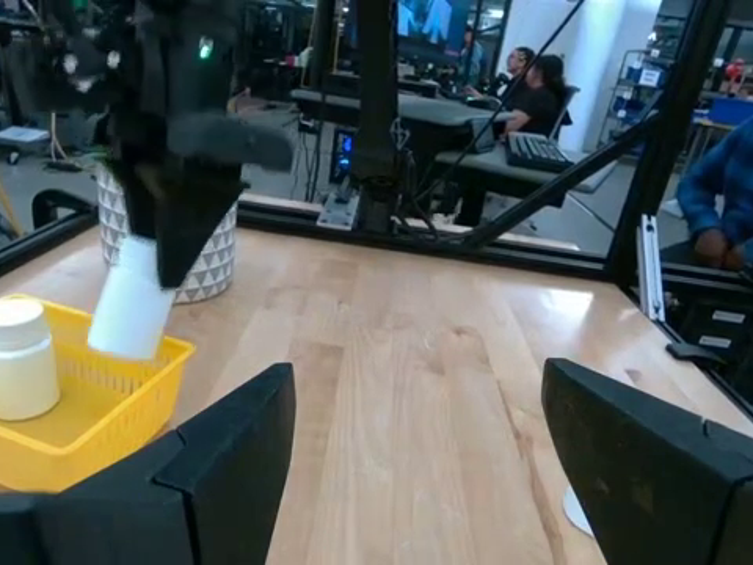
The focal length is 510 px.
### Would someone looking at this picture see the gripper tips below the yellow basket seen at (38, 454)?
no

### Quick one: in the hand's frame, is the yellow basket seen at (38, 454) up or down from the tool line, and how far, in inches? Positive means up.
-4.3

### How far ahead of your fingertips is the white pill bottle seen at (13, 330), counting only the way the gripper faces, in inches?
7.1

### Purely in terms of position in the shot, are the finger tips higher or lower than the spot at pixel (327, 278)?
lower

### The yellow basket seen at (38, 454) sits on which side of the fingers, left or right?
left

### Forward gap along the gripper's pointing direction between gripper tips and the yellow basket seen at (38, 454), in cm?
11.3

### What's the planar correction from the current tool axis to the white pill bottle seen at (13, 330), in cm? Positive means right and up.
(-22.5, -7.2)

